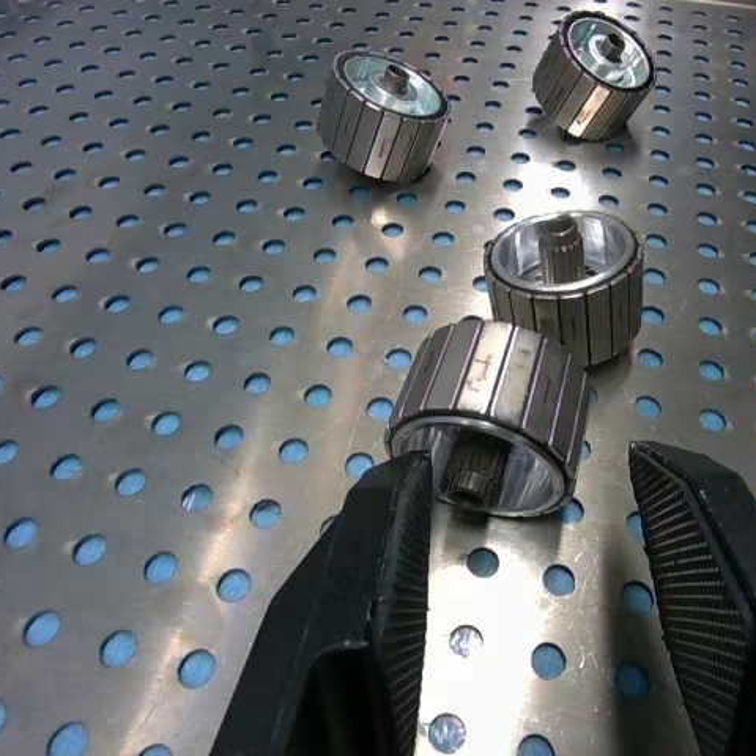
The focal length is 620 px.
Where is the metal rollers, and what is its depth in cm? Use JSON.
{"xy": [489, 416], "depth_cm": 10.3}
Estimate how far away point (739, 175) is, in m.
0.204
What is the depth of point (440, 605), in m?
0.115
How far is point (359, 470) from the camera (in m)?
0.131
